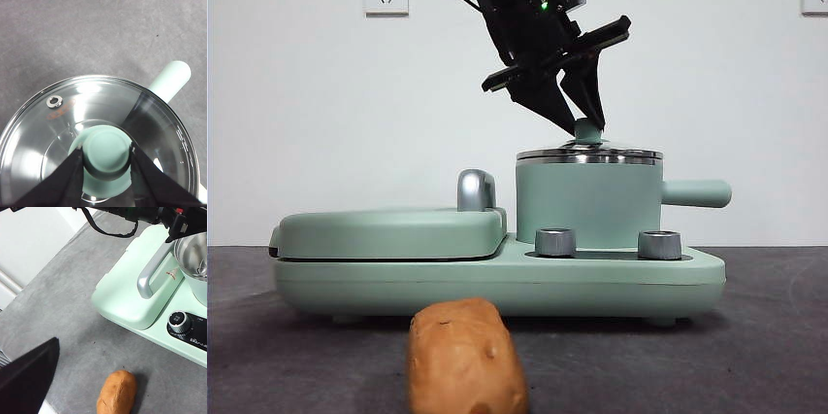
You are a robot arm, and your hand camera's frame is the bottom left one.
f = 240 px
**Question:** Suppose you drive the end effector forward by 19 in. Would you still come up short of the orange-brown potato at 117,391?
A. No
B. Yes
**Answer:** A

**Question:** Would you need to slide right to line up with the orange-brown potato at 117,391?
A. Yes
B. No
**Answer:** B

